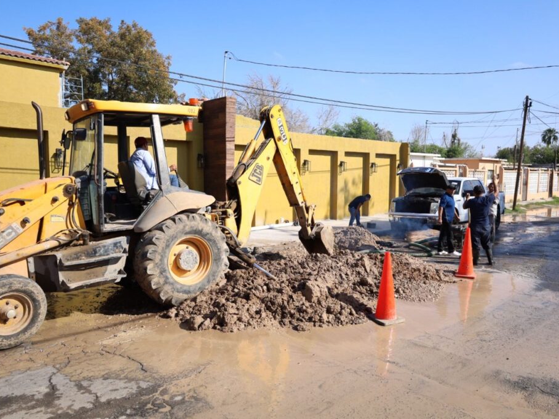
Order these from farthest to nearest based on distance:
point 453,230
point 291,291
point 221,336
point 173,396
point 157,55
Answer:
point 157,55 > point 453,230 > point 291,291 > point 221,336 > point 173,396

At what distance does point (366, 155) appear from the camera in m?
20.6

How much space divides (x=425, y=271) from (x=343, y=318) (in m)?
3.05

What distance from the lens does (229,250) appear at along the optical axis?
6.89 metres

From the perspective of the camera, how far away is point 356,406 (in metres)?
3.83

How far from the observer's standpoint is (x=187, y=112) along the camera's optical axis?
633 cm

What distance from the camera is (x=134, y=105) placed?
229 inches

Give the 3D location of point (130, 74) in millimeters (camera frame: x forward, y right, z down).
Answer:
(24427, -7864, -7140)

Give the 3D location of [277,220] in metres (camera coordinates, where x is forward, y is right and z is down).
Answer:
(16.42, -0.08, 0.40)

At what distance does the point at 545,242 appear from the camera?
13.5m

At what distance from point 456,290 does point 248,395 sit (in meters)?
4.97

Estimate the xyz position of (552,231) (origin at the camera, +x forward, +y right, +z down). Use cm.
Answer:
(1596, 952, 78)

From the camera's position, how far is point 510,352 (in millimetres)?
5023

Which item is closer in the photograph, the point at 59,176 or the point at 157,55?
the point at 59,176

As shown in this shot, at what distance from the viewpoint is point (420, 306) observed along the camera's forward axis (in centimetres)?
677

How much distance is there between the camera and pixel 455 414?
3703 mm

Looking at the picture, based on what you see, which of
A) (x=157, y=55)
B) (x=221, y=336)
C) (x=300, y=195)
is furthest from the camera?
(x=157, y=55)

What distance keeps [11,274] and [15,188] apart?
116 cm

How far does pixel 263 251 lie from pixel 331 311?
13.7 ft

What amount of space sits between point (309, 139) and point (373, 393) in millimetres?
13822

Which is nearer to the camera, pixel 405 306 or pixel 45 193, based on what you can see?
pixel 45 193

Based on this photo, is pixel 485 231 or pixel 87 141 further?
pixel 485 231

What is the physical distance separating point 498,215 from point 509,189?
16.5 meters
